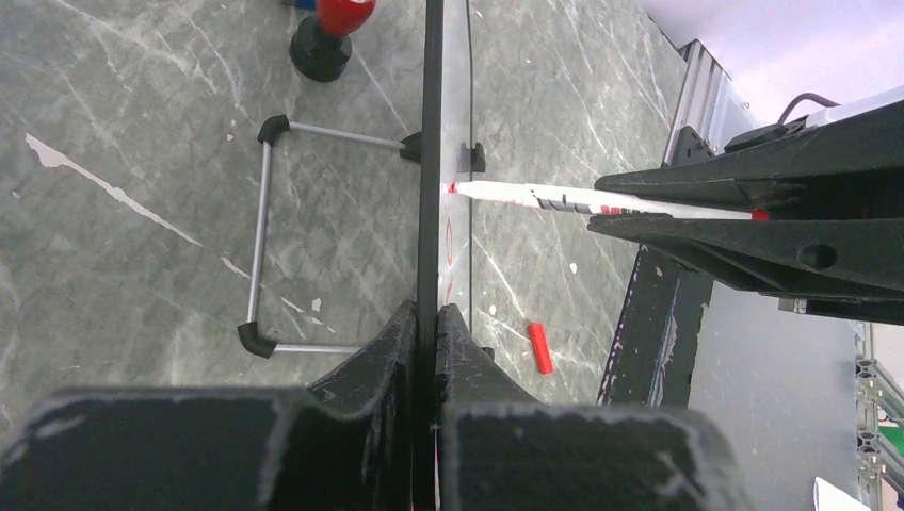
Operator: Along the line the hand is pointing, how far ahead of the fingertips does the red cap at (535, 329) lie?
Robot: Close to 0.115 m.
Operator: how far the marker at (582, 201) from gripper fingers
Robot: Estimated at 0.081 m.
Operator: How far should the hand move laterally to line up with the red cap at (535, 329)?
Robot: 0.075 m to the right or so.
